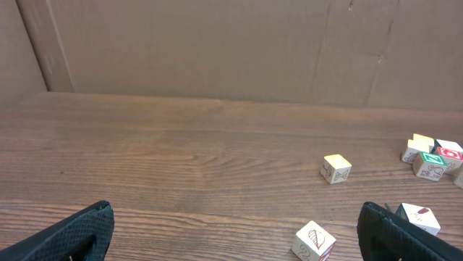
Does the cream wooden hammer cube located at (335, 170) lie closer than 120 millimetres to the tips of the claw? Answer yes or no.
No
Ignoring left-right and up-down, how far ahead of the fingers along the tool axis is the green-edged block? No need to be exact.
235 millimetres
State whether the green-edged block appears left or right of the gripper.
Right
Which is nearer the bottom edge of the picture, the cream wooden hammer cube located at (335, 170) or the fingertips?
The fingertips
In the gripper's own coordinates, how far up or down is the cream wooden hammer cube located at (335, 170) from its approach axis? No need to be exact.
Down: 127 millimetres
